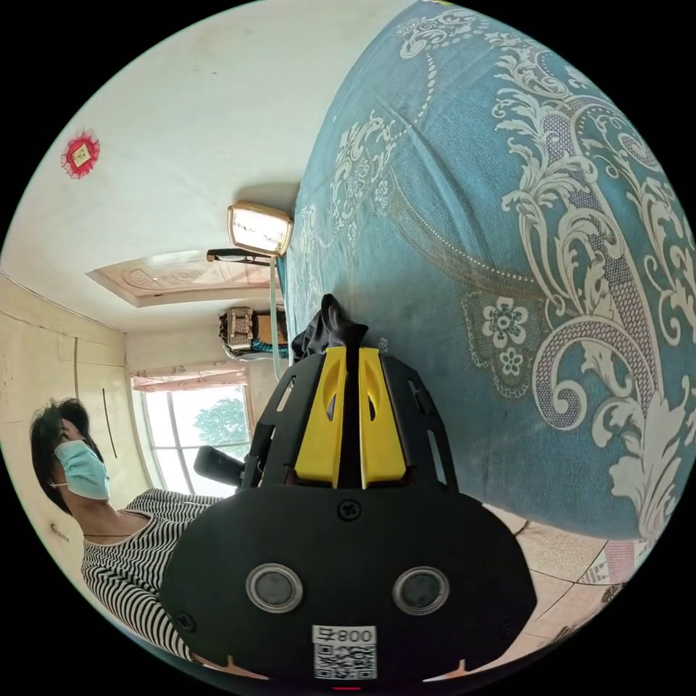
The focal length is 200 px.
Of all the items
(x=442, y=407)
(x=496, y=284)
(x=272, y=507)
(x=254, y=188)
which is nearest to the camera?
(x=272, y=507)

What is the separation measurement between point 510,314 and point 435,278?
76 millimetres

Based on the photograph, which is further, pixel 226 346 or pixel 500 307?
pixel 226 346

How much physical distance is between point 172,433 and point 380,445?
3712 mm

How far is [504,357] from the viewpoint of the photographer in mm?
113

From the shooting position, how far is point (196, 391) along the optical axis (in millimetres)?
2475

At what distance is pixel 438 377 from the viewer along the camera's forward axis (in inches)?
6.81

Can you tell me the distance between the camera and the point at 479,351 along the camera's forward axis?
5.20 inches

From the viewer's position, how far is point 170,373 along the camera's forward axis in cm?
217.9

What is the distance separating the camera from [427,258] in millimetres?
169

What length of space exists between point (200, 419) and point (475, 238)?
344.9 centimetres

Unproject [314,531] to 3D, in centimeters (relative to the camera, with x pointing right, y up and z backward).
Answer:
(-0.8, -4.4, -3.9)

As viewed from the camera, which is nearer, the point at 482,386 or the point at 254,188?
the point at 482,386

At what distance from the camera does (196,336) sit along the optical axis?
2.349 metres

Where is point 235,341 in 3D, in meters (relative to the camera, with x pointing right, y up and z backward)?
(-1.161, 0.141, -1.946)

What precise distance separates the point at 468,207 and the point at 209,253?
1395 millimetres

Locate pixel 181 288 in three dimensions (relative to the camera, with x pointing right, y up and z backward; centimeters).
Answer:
(-153.9, 61.9, -147.6)

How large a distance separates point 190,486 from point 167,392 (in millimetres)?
1596

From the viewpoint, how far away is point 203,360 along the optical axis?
238.3cm

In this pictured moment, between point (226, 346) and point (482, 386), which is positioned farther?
point (226, 346)

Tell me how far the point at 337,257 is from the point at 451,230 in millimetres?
272

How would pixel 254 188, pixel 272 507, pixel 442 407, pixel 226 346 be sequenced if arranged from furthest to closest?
pixel 226 346 > pixel 254 188 > pixel 442 407 > pixel 272 507

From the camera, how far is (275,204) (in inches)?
28.86
